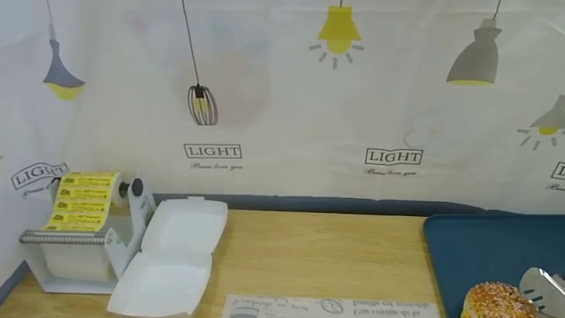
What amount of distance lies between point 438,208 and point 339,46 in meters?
0.367

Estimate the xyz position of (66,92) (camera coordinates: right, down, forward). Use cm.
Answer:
(-29.1, -9.6, 56.4)

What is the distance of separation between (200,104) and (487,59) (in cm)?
40.0

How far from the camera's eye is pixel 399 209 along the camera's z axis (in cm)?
70.1

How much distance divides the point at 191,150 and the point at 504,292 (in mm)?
507

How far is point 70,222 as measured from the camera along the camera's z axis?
1.874ft

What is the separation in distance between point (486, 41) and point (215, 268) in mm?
510

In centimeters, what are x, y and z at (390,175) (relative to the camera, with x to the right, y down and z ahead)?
(18.3, 3.1, 65.9)

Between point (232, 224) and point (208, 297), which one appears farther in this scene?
point (232, 224)

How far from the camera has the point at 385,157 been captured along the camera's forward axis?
0.636 metres

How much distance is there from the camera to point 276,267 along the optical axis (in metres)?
0.590

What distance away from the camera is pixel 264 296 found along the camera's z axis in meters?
0.547

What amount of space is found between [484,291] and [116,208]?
527mm

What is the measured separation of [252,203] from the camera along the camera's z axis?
2.346ft

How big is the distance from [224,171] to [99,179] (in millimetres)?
192

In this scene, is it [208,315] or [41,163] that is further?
[41,163]

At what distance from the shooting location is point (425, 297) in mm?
533

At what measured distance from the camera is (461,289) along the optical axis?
21.08 inches

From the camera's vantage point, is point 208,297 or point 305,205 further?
point 305,205

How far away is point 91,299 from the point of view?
1.865 feet

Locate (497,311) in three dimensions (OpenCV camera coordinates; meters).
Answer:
(0.258, 0.202, 0.442)
